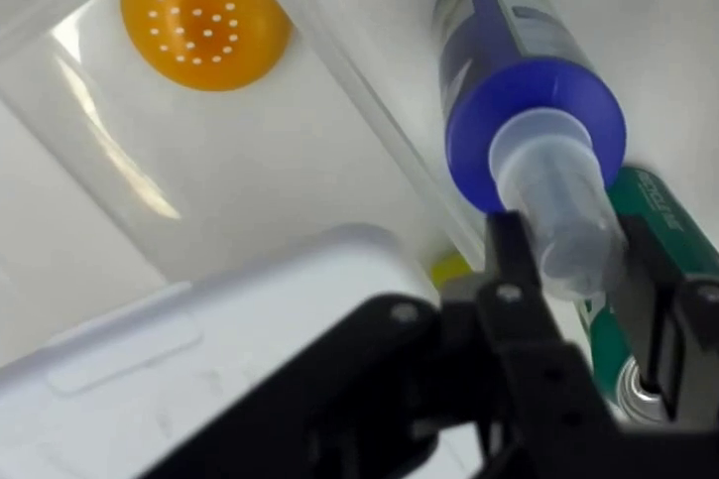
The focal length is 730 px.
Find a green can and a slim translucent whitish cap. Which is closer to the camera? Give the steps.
Green can: pixel (641, 196), depth ≈ 32.3 cm
Slim translucent whitish cap: pixel (543, 165), depth ≈ 17.2 cm
Compare the depths: 17.2 < 32.3
Closer to the camera: slim translucent whitish cap
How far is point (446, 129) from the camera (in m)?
0.20
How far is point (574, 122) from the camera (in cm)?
18.7
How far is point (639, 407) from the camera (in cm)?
27.4
